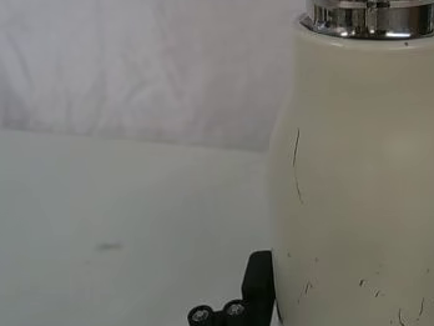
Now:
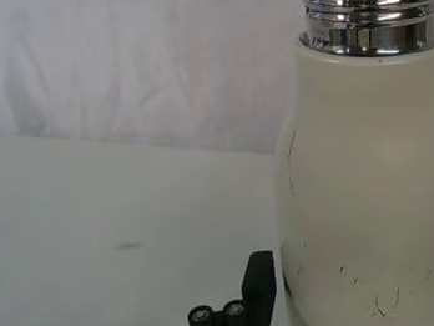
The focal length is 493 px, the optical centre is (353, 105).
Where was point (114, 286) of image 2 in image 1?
[92, 291]
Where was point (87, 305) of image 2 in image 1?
[63, 311]
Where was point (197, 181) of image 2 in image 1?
[184, 179]
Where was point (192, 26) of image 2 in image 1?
[182, 18]
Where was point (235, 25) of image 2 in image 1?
[226, 18]
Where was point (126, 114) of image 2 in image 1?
[113, 108]
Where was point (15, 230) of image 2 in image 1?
out of view
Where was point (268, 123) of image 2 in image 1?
[260, 119]
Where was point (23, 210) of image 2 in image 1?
out of view
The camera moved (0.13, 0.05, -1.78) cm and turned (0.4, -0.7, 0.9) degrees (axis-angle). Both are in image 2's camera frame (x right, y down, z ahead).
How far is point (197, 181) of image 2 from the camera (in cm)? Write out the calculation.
In image 1: (184, 179)
Lens distortion: small
Without the rotation = (184, 179) rotated by (-0.4, 0.7, -0.9) degrees = (192, 185)
Disparity in x = 192 - 197 = -5 px, too small to triangulate
Depth by eye ≈ 47.2 cm
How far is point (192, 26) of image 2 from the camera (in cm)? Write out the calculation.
In image 1: (182, 18)
Lens distortion: small
Without the rotation = (182, 18) rotated by (-0.4, 0.7, -0.9) degrees = (188, 25)
Disparity in x = 188 - 192 = -4 px, too small to triangulate
Depth by eye ≈ 55.3 cm
